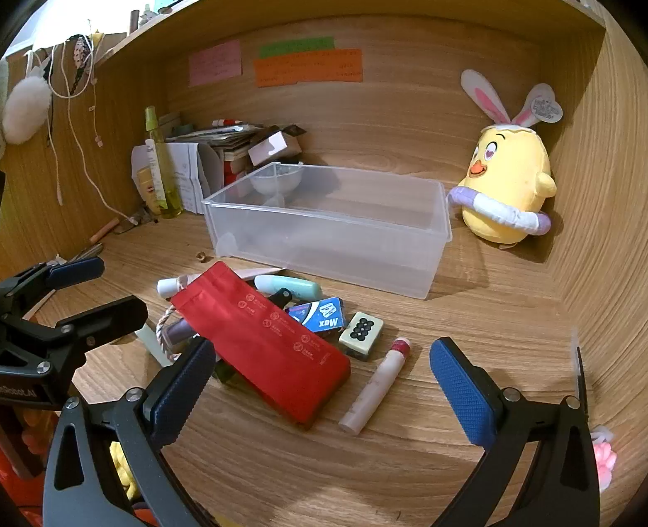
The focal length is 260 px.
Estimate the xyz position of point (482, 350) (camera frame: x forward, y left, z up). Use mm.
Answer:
(185, -140, -76)

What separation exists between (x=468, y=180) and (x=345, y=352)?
291 mm

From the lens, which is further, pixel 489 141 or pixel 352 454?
pixel 489 141

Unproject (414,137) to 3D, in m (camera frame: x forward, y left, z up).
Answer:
(0.389, -0.158, 0.220)

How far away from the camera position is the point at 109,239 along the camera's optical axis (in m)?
0.374

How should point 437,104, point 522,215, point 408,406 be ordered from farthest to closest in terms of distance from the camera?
point 437,104, point 522,215, point 408,406

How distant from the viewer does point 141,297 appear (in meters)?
0.247

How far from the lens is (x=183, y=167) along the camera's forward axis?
0.375 m

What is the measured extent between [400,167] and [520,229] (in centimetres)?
25.3

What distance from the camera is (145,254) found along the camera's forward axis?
323mm

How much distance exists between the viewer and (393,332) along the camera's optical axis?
21.0 centimetres

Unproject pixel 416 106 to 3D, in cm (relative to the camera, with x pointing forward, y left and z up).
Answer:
(35.6, -15.7, 26.7)

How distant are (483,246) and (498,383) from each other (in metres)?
0.220

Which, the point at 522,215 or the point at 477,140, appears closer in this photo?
the point at 522,215

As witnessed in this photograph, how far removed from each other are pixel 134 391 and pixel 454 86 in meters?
0.506

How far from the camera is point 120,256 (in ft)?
1.065

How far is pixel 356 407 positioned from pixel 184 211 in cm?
46.2

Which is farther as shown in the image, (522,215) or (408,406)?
(522,215)

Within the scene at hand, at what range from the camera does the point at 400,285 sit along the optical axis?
0.786 feet

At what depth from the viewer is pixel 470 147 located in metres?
0.361

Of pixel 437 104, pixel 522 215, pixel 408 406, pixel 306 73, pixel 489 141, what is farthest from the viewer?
pixel 306 73

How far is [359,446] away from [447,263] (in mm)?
233

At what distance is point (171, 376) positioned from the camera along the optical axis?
7.2cm
